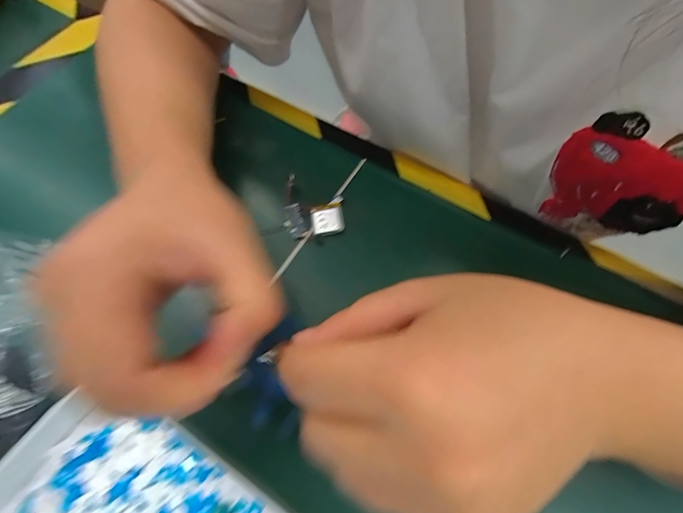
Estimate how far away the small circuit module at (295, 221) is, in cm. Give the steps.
Edges: (296, 202), (296, 239)
True size ≈ 2.8 cm
Size in pixels = 239 - 202 = 37 px
Focal length ≈ 360 px
Distance from the camera = focal length × true size / size in pixels = 360 × 2.8 / 37 = 27.2 cm
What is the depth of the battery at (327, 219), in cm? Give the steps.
Edges: (310, 219), (343, 219)
True size ≈ 2.5 cm
Size in pixels = 343 - 310 = 33 px
Distance from the camera = focal length × true size / size in pixels = 360 × 2.5 / 33 = 27.3 cm
